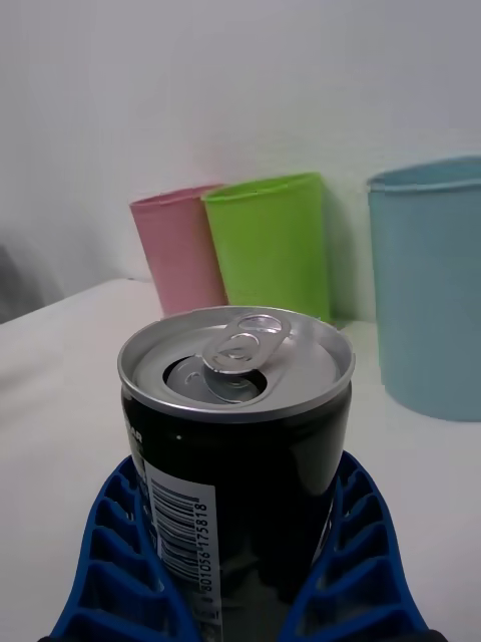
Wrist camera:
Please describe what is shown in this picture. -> A blue gripper holds an opened black drink can above a white surface, with pink, green and blue bins standing behind it against a pale wall.
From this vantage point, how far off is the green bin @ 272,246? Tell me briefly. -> Maybe 480 millimeters.
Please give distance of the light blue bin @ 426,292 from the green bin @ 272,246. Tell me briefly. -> approx 202 millimeters
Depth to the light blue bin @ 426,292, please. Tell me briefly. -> Estimated at 330 millimeters.
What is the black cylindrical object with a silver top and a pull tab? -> It is a drink can.
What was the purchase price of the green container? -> The photo cannot reveal that.
